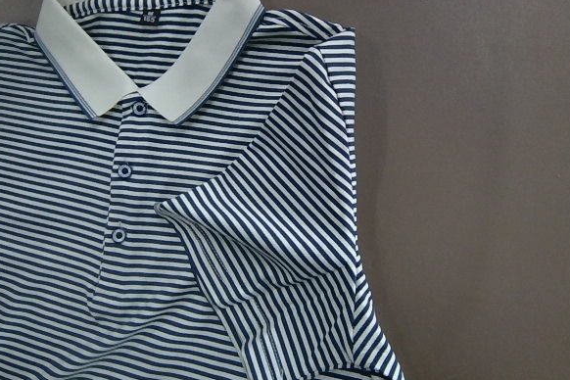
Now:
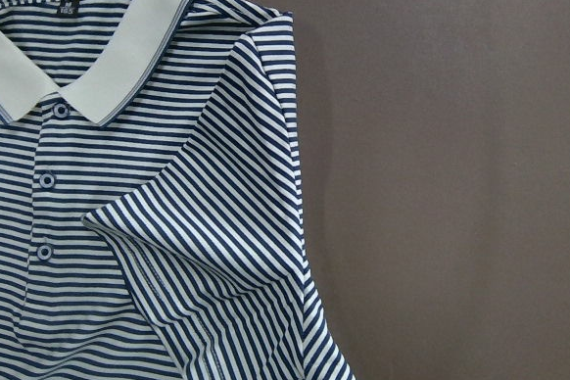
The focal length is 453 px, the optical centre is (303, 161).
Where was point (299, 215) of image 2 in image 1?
[353, 213]
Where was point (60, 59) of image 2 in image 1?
[140, 62]
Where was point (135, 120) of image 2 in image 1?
[207, 120]
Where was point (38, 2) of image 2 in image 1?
[124, 10]
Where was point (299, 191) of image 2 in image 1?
[354, 191]
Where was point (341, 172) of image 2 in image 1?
[393, 176]
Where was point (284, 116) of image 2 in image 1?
[345, 122]
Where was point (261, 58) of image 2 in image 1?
[327, 69]
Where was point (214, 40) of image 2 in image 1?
[282, 51]
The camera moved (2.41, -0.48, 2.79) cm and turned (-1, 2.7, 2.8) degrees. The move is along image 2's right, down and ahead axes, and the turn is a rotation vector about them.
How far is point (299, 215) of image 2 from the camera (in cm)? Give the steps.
Same point in image 1: (353, 213)
Lens distortion: small
Without the rotation = (353, 213) rotated by (1, -2.7, -2.8) degrees = (334, 203)
Shift in x = 334 − 299 = 35 px
Pixels from centre = 334 − 303 = 31 px
Depth = (focal length × move right − pixels from centre × move ahead) ÷ shift = (453 × 2.41 − 31 × 2.79) ÷ 35 = (1091.73 − 86.49) ÷ 35 = 1005.24 ÷ 35 = 28.7 cm
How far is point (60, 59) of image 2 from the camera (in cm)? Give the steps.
Same point in image 1: (140, 62)
Lens distortion: small
Without the rotation = (140, 62) rotated by (1, -2.7, -2.8) degrees = (110, 61)
Shift in x = 110 − 60 = 50 px
Pixels from centre = 110 − 303 = -193 px
Depth = (focal length × move right − pixels from centre × move ahead) ÷ shift = (453 × 2.41 − (-193) × 2.79) ÷ 50 = (1091.73 − (-538.47)) ÷ 50 = 1630.2 ÷ 50 = 32.6 cm
